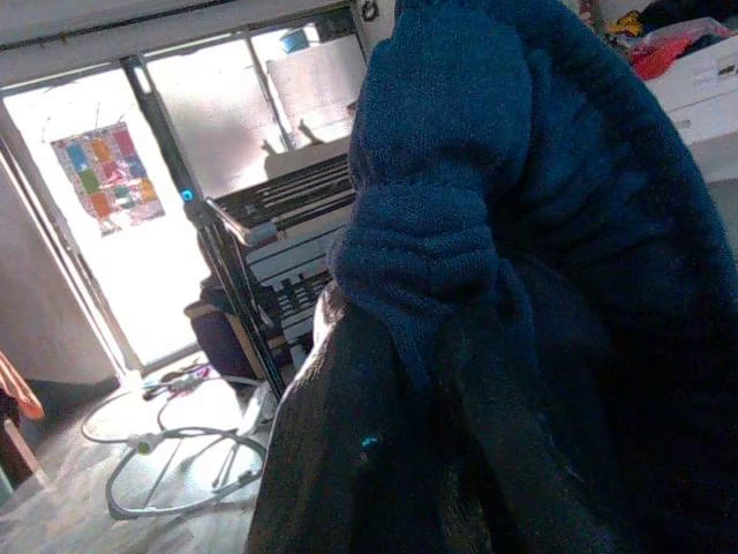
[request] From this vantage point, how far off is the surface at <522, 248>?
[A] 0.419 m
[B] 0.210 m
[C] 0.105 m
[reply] C
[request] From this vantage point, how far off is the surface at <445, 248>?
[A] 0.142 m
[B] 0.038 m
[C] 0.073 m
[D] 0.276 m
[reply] C
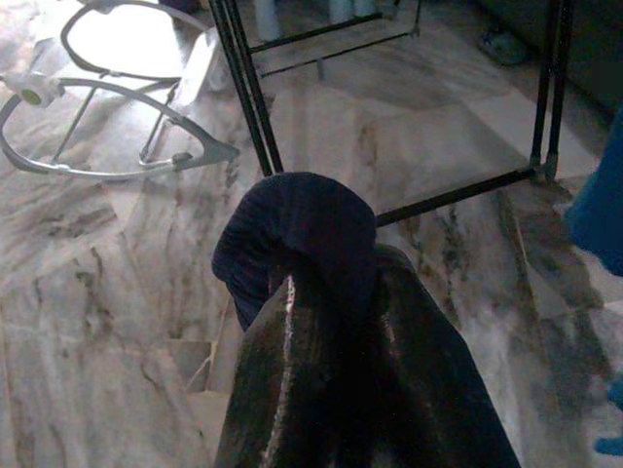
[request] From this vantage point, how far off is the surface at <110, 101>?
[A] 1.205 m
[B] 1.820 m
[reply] A
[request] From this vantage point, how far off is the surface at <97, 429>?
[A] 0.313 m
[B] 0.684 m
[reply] B
